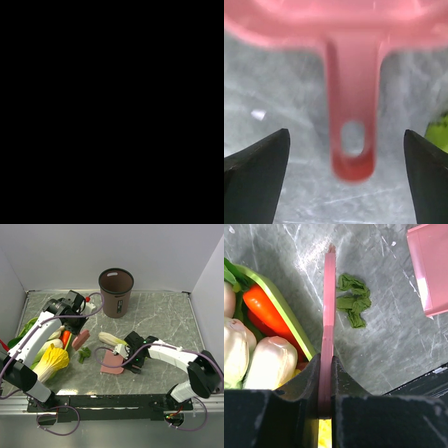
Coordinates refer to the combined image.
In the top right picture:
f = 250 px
Measured only along the gripper's pointing direction, how far away from the fingertips is the dustpan handle at x=353, y=100 in meters? Digits only. -> 0.011
Sighting down the gripper, is the dustpan handle at x=353, y=100 within 0.04 m of that line? Yes or no? -> yes
